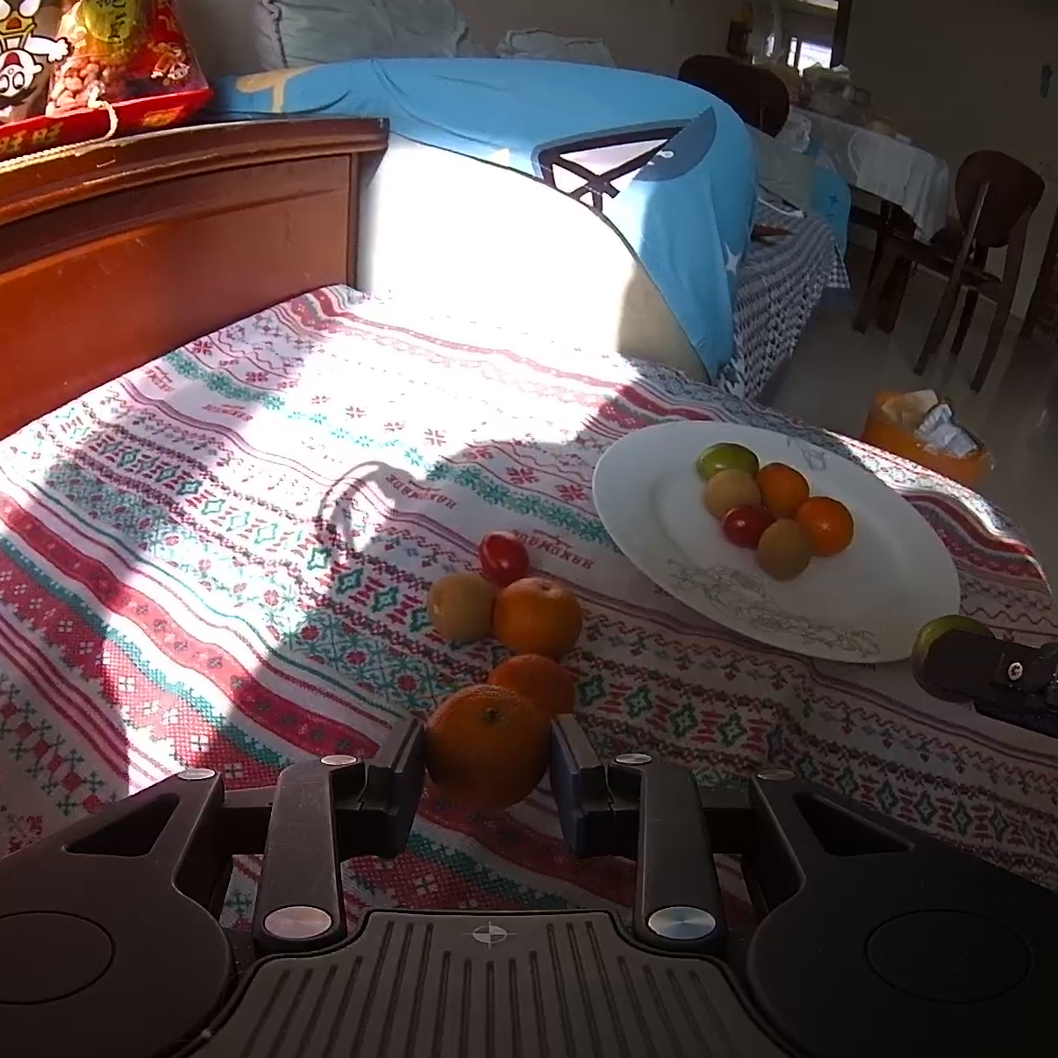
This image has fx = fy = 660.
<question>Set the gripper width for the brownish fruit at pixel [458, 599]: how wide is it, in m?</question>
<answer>About 0.024 m</answer>
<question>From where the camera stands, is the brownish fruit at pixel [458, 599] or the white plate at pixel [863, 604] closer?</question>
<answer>The brownish fruit</answer>
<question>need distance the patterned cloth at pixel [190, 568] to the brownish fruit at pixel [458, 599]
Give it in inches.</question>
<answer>About 4.6 in</answer>
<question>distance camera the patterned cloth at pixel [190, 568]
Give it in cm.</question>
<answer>About 25.6 cm</answer>
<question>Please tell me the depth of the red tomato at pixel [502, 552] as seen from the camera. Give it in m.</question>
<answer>About 0.271 m</answer>
